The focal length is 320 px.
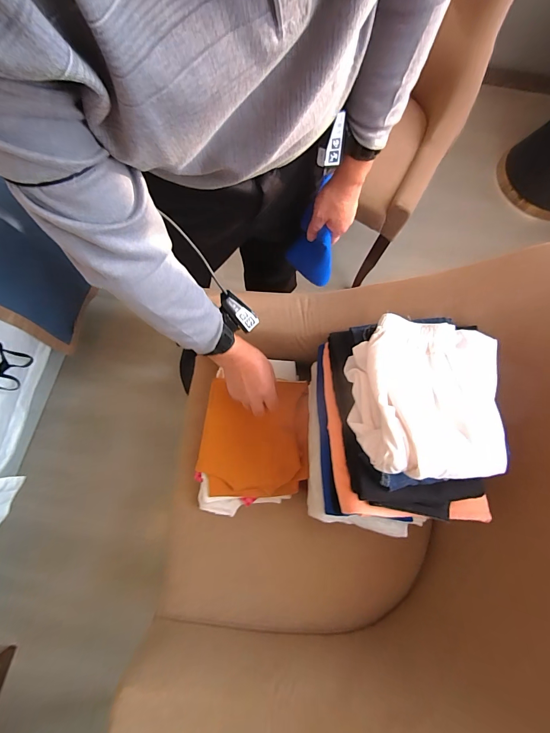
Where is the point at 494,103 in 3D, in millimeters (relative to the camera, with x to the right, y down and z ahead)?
(984, -1184, 1456)

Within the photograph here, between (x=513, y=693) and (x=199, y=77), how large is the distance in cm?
76.0

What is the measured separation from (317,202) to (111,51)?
43.0cm

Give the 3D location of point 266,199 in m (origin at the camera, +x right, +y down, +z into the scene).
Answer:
(-0.013, -0.256, 0.495)

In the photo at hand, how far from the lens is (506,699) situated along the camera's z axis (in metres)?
0.432

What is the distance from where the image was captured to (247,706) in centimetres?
49.4

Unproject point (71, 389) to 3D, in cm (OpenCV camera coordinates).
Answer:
(-78.9, 8.8, 125.4)

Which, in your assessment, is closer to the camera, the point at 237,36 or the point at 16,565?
the point at 237,36

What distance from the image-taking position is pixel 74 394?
1266 millimetres

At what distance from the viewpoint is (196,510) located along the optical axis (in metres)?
0.739

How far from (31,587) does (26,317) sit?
0.868 m

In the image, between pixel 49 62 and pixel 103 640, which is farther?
pixel 103 640

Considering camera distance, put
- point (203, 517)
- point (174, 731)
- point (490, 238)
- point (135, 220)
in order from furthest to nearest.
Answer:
point (490, 238) → point (203, 517) → point (174, 731) → point (135, 220)

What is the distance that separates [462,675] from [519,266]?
0.629 m

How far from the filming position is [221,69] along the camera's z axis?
0.219 meters

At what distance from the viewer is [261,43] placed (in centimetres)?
21.7

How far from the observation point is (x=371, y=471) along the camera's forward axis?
0.420 meters

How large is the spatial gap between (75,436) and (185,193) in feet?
3.601

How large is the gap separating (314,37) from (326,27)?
1.1cm

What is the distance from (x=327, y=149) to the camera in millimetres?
462

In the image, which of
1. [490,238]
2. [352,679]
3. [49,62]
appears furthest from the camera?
[490,238]

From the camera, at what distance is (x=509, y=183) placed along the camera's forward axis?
5.009 ft

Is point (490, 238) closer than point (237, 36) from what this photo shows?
No
